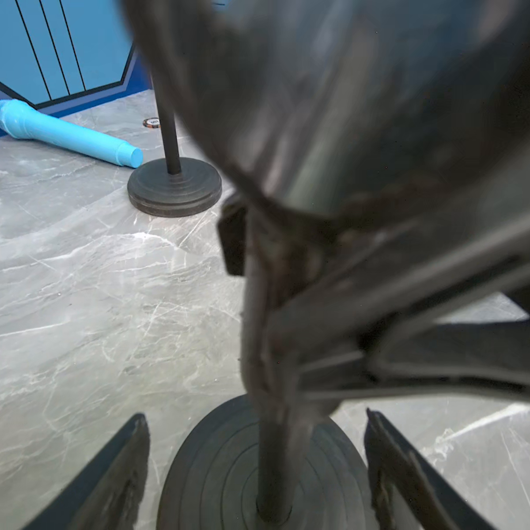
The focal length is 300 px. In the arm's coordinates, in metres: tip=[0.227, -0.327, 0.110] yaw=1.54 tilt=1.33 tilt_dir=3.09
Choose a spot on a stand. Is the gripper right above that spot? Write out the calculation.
Stand: pixel (210, 482)
Where the gripper would land: (246, 504)
Error right in the image ≈ -0.018 m
Error up in the image ≈ 0.008 m
Image right, in the arm's axes = (cos(yaw), sin(yaw)) = (cos(1.54), sin(1.54)) = (0.031, 1.000)
Image up, in the arm's axes = (-sin(yaw), cos(yaw)) = (-1.000, 0.031)
Move = error right · image right + error up · image up = -0.018 · (0.031, 1.000) + 0.008 · (-1.000, 0.031) = (-0.009, -0.018) m
Target = tip + move = (0.227, -0.327) + (-0.009, -0.018) = (0.218, -0.345) m
Length of the move = √((-0.009)² + (-0.018)²) = 0.02012 m
Lined up (within 0.02 m)? 0.02012 ≥ 0.02, so no
